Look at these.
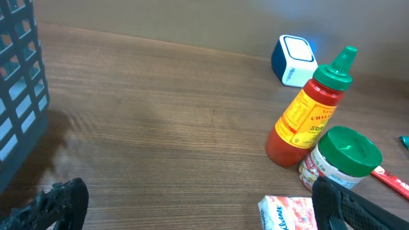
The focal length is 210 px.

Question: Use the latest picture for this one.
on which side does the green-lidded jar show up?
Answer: right

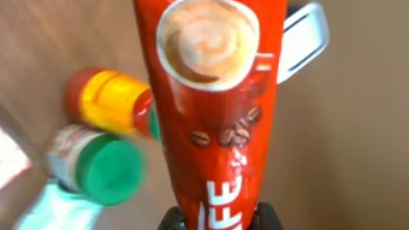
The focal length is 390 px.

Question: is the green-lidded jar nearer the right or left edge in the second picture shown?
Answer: left

